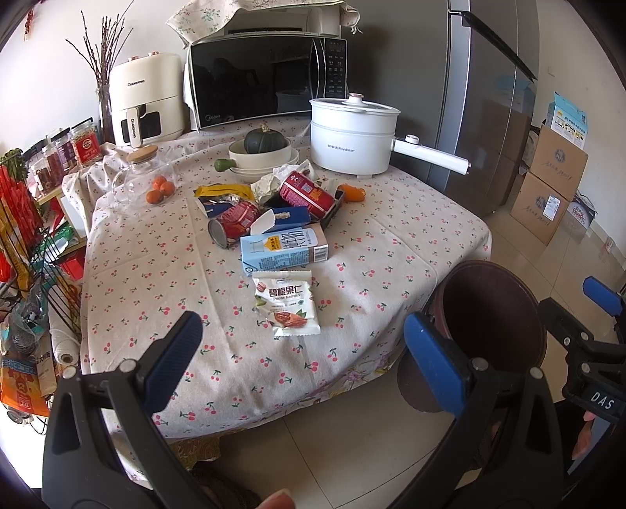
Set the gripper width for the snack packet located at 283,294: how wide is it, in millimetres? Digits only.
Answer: 72
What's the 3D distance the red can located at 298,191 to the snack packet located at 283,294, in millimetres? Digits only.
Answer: 160
